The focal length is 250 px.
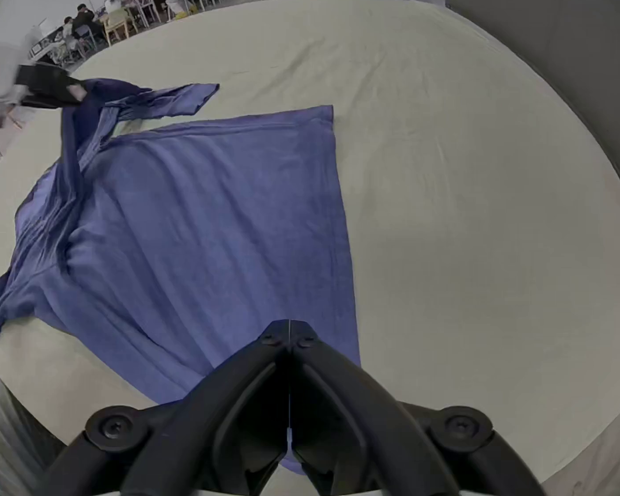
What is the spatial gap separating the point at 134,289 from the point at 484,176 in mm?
396

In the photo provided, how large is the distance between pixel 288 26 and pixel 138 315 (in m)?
0.715

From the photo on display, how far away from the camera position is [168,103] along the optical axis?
343mm

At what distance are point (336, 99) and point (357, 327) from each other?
11.55 inches

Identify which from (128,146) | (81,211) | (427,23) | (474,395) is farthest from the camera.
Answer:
(427,23)

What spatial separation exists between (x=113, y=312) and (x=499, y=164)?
1.532 feet

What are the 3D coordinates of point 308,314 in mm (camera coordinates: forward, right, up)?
(194, -1, -52)

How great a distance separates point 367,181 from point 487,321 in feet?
0.575

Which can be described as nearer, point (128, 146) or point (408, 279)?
point (408, 279)

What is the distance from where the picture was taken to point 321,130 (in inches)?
10.96

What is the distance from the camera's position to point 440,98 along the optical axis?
0.307 m

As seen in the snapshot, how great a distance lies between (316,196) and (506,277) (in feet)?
0.667

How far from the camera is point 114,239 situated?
0.228 m

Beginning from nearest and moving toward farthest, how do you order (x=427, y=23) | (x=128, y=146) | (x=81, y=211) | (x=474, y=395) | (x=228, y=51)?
1. (x=474, y=395)
2. (x=81, y=211)
3. (x=128, y=146)
4. (x=228, y=51)
5. (x=427, y=23)

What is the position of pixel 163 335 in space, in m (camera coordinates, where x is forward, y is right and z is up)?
(0.188, -0.125, -0.080)

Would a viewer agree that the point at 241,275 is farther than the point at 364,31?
No

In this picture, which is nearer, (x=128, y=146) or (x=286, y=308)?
(x=286, y=308)

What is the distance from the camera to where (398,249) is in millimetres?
212

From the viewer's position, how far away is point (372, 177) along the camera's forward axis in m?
0.246

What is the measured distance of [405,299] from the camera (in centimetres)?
19.4

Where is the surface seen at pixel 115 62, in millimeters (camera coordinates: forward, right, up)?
(581, -745, 704)

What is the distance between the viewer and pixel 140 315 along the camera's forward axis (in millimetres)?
194

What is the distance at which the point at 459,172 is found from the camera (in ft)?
0.803
